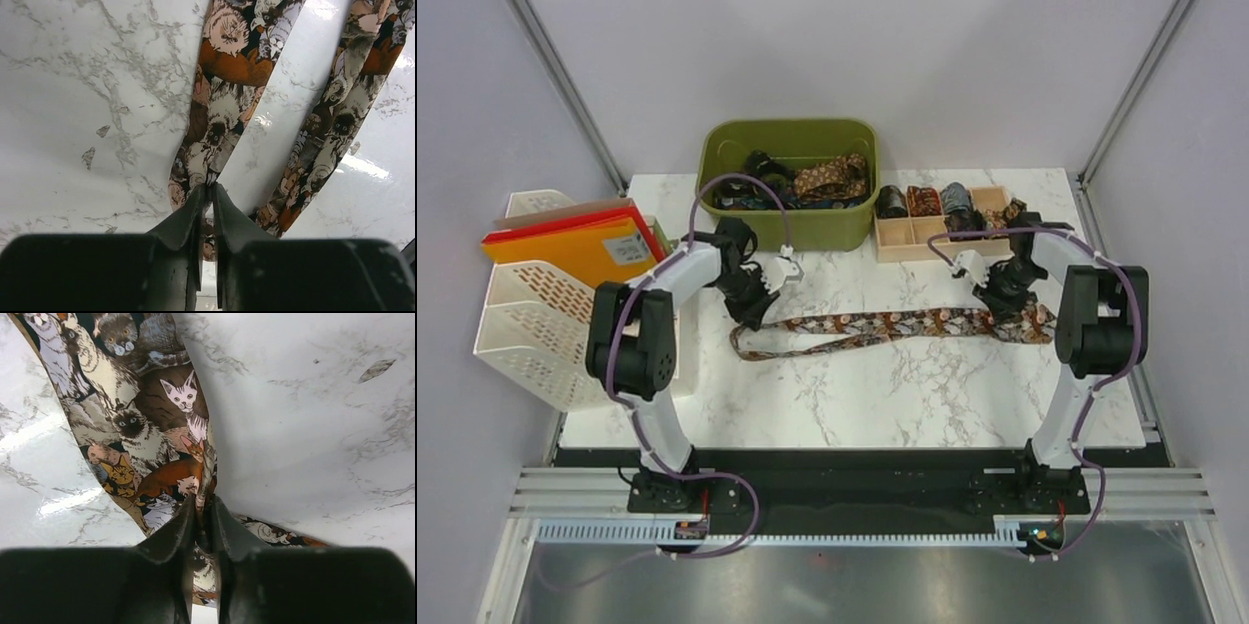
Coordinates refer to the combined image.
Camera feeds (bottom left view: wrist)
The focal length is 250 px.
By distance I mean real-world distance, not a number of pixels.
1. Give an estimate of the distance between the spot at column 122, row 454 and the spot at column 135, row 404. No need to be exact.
28 millimeters
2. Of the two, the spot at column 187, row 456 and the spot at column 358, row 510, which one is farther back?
the spot at column 358, row 510
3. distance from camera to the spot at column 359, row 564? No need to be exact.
33 millimeters
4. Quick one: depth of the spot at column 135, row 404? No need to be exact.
113 millimeters
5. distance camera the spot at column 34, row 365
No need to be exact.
117 millimeters
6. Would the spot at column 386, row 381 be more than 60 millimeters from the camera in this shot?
yes
